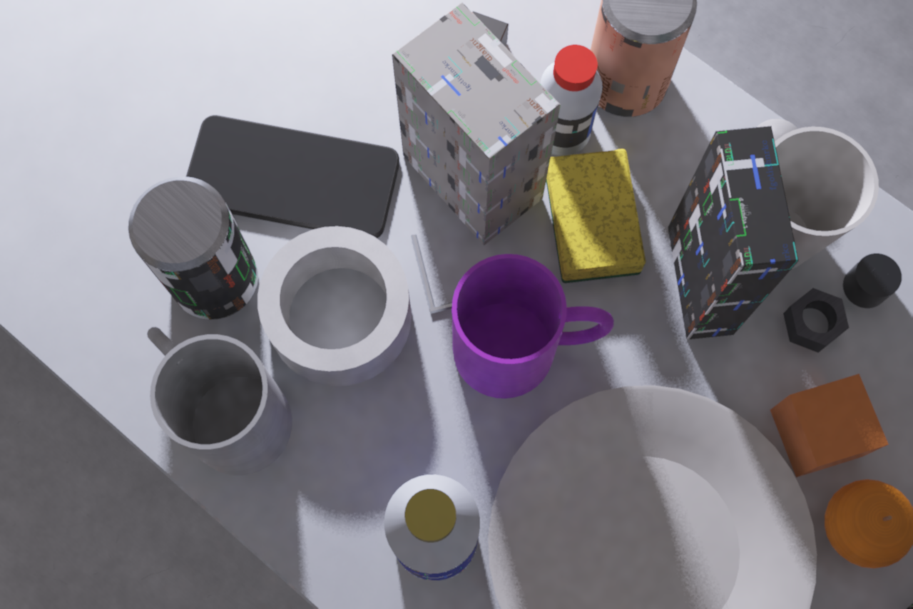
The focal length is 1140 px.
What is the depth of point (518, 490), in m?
0.80
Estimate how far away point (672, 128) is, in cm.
89.6
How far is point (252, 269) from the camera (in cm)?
83.2
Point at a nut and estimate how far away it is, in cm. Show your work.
Location: (827, 308)
Opposite edges: (789, 340), (842, 298)
Size in pixels = √((842 - 789)² + (340 - 298)²) = 68 px
Real size ≈ 4.9 cm
Depth = focal length · real size / size in pixels = 1140 · 4.9 / 68 = 82.1 cm
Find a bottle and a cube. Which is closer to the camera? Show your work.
Bottle: at (433, 527), depth ≈ 65.8 cm
Cube: at (828, 425), depth ≈ 77.6 cm
Depths: 65.8 < 77.6
Closer to the camera: bottle
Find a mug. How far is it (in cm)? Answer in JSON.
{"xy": [514, 324], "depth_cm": 84.6}
